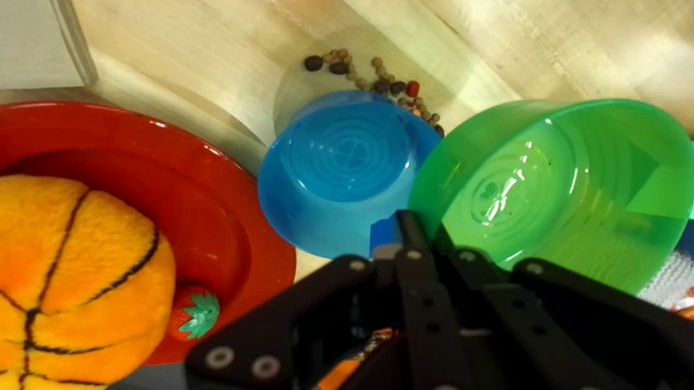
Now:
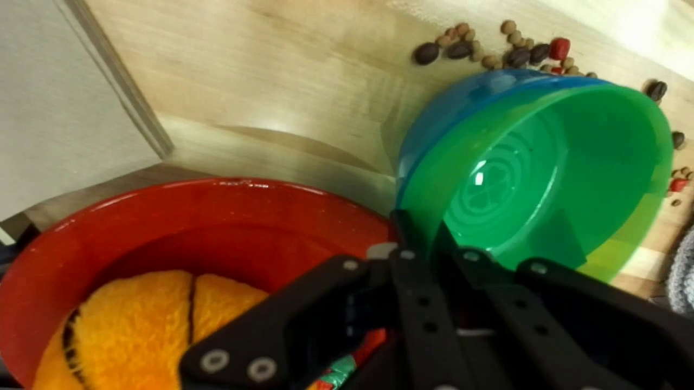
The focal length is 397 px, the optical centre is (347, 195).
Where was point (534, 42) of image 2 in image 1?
[395, 79]
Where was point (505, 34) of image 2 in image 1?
[374, 67]
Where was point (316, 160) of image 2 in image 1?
[215, 121]
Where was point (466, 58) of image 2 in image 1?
[343, 76]
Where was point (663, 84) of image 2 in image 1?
hidden
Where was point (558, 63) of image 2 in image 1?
[412, 99]
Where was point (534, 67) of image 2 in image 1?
[394, 97]
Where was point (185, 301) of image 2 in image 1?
[72, 200]
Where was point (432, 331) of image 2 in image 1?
on the gripper
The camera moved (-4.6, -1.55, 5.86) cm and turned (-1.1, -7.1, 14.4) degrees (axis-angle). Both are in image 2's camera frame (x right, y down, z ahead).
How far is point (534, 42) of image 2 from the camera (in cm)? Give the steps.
Same point in image 1: (395, 79)
Lens distortion: small
With the camera's turn undone = (395, 79) rotated by (1.1, 7.1, -14.4) degrees = (413, 54)
Parallax in x = 413 - 534 = -121 px
Pixels from centre = 413 - 347 = 66 px
Depth = (focal length * move right - pixels from centre * move ahead) / parallax = (397 * (-4.6) - 66 * 5.86) / (-121) = (-1826.2 - 386.76) / (-121) = -2212.96 / (-121) = 18.3 cm
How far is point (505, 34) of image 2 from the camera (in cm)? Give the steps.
Same point in image 1: (374, 67)
Lens distortion: small
With the camera's turn undone = (374, 67) rotated by (1.1, 7.1, -14.4) degrees = (389, 48)
Parallax in x = 389 - 505 = -116 px
Pixels from centre = 389 - 347 = 42 px
Depth = (focal length * move right - pixels from centre * move ahead) / parallax = (397 * (-4.6) - 42 * 5.86) / (-116) = (-1826.2 - 246.12) / (-116) = -2072.32 / (-116) = 17.9 cm
